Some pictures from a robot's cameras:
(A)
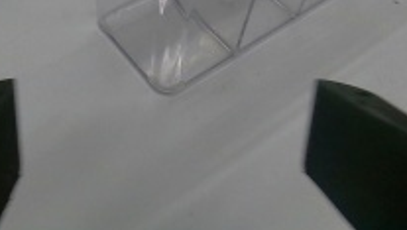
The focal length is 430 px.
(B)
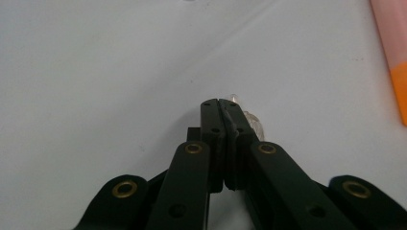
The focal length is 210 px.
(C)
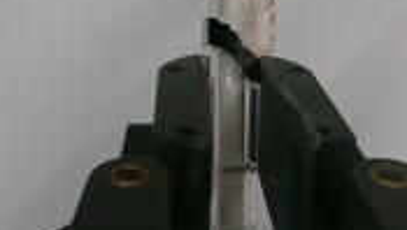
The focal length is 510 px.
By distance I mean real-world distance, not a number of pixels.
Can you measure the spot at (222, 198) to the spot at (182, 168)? Approx. 23 millimetres
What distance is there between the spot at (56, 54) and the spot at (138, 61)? Approx. 30 millimetres
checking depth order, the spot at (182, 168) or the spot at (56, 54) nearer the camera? The spot at (182, 168)
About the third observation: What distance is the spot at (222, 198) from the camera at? Approx. 102 millimetres
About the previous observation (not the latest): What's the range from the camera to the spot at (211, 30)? Approx. 139 millimetres
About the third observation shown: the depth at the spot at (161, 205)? Approx. 69 millimetres
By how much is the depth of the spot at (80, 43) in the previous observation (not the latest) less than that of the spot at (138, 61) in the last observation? 47 millimetres
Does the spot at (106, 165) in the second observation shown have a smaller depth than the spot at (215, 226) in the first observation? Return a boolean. True
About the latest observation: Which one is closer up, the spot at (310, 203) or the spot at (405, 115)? The spot at (310, 203)
